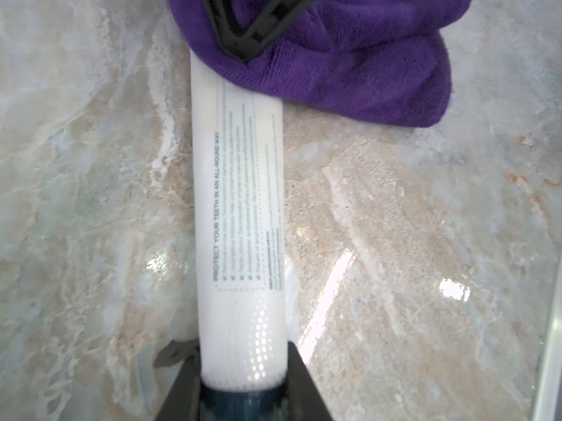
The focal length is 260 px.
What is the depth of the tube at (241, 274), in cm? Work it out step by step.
True size ~ 10.5 cm
Edge pixels: (236, 85), (245, 391)
Apparent size = sqrt((245 - 236)**2 + (391 - 85)**2) = 306 px
Depth = focal length * true size / apparent size = 260 * 10.5 / 306 = 8.9 cm
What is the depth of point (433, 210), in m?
0.14
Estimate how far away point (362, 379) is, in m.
0.11
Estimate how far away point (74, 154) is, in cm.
10.9
